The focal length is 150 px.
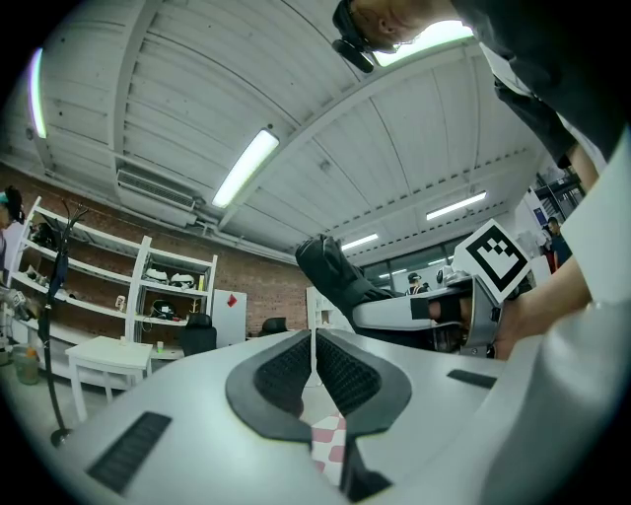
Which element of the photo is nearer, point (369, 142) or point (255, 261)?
point (369, 142)

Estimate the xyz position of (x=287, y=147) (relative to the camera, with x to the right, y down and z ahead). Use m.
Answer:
(-0.282, -1.085, 1.303)

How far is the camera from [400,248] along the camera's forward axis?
13.000 ft

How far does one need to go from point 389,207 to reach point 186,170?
3.276m

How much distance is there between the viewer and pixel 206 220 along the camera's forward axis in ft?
7.330

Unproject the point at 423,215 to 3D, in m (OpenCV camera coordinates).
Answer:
(2.409, -0.866, 2.830)

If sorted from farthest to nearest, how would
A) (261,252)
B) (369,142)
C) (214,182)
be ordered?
(261,252), (214,182), (369,142)

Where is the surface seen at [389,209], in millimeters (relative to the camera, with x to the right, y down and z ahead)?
(1362, -817, 2483)

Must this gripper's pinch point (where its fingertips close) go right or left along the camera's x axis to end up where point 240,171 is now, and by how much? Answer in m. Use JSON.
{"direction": "left", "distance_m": 0.783}

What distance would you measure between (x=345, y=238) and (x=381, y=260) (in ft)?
5.486

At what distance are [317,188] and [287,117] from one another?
3.578 feet

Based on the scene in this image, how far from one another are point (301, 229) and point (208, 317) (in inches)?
92.07

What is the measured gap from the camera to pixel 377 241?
3935 millimetres

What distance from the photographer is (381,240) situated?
3.881 meters

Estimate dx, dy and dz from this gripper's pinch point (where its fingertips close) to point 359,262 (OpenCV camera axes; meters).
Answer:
(1.433, 0.227, 4.621)

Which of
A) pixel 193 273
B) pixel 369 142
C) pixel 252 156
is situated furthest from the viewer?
pixel 193 273

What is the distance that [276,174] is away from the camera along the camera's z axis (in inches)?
72.21

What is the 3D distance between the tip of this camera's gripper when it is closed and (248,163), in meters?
1.629

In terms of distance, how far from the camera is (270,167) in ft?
4.941

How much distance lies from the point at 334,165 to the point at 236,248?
250.5 cm

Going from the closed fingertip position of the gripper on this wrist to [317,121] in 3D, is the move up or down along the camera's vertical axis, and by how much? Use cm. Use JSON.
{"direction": "up", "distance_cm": 124.6}

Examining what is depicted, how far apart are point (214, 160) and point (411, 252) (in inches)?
196.04

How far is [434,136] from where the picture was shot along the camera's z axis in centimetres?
124.8

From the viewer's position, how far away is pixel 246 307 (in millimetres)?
2774

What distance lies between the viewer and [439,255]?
11.372ft

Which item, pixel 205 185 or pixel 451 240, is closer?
pixel 205 185

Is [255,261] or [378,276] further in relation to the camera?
[378,276]
